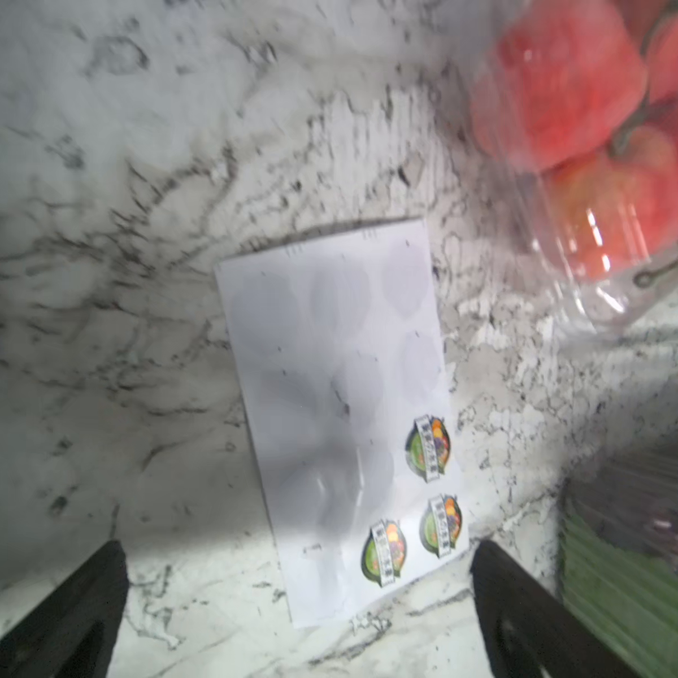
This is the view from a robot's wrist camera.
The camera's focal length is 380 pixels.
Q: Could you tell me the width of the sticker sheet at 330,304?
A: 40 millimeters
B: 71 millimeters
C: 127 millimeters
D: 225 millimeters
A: B
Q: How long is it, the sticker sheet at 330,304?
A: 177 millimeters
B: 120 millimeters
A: B
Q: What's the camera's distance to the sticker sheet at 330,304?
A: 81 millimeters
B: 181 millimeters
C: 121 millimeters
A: C
